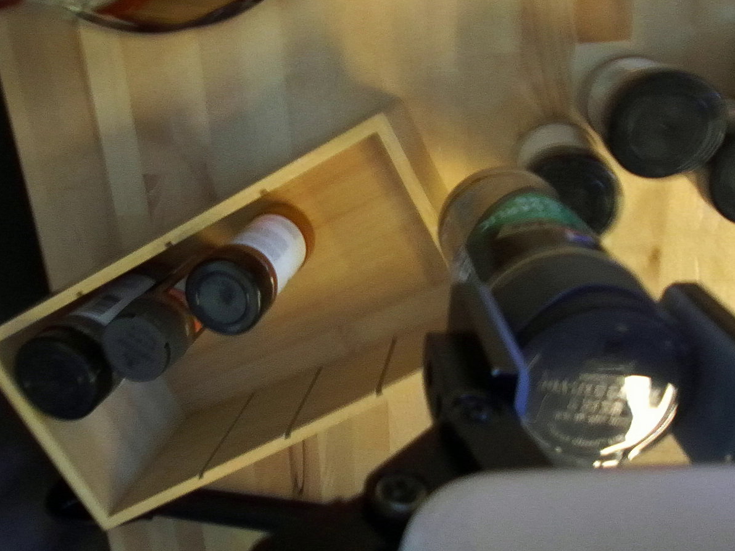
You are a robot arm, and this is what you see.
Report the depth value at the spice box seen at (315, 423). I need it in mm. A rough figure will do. About 387mm from the camera.
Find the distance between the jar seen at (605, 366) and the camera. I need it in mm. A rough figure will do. Estimated at 143mm.
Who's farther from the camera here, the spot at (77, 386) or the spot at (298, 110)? It's the spot at (298, 110).
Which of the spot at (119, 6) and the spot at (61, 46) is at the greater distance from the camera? The spot at (61, 46), I'd say.
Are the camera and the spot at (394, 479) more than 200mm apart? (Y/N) N.
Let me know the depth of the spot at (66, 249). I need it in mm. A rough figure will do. About 486mm from the camera.
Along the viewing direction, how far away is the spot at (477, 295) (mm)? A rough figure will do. It's roughly 153mm from the lens.
